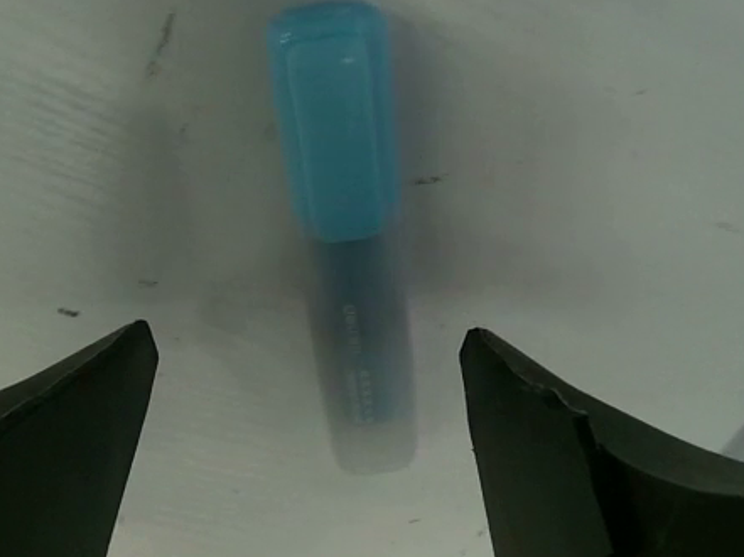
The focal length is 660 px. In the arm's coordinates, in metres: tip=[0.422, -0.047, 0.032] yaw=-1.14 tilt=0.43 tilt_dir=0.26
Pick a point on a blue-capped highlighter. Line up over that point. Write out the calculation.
Blue-capped highlighter: at (343, 242)
Going straight down, the gripper lands at: (303, 303)
Offset right in the image ≈ 0.008 m
Offset up in the image ≈ 0.024 m
Image right, in the arm's axes = (cos(yaw), sin(yaw)) = (cos(-1.14), sin(-1.14)) = (0.418, -0.909)
Image up, in the arm's axes = (-sin(yaw), cos(yaw)) = (0.909, 0.418)
Move = offset right × image right + offset up × image up = 0.008 × (0.418, -0.909) + 0.024 × (0.909, 0.418) = (0.025, 0.003) m
New position = tip + move = (0.422, -0.047) + (0.025, 0.003) = (0.447, -0.044) m
Distance to move = √(0.025² + 0.003²) = 0.025 m
Already lined up (within 0.02 m)? 0.025 ≥ 0.02, so no
